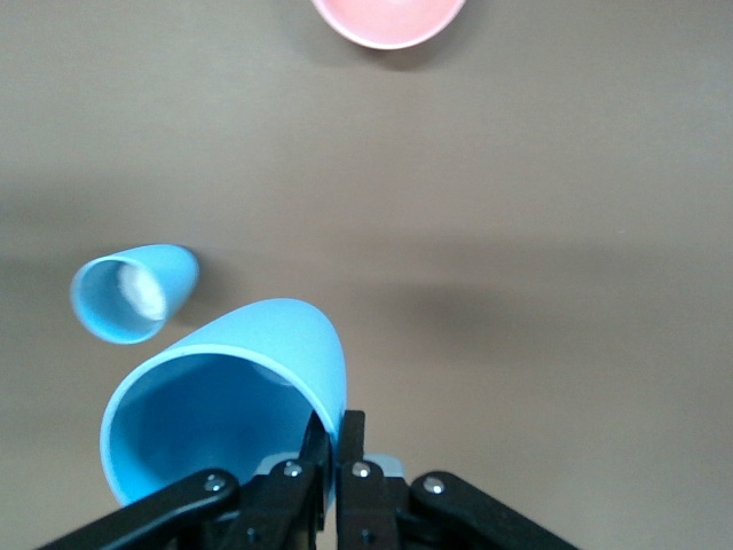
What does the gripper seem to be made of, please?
Black plastic or metal, with metal screws
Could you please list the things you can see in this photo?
Two blue cups, a pink dish, a black gripper
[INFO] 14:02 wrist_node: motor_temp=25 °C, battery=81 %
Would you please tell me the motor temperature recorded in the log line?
The recorded motor temperature is 25 °C.
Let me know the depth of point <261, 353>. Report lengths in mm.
~138 mm
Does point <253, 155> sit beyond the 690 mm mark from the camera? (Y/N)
N
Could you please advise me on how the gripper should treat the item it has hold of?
Please grip it gently by the rim so that the wall doesn't bend or slip.
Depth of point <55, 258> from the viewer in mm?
~470 mm
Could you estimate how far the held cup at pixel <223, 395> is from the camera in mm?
~216 mm
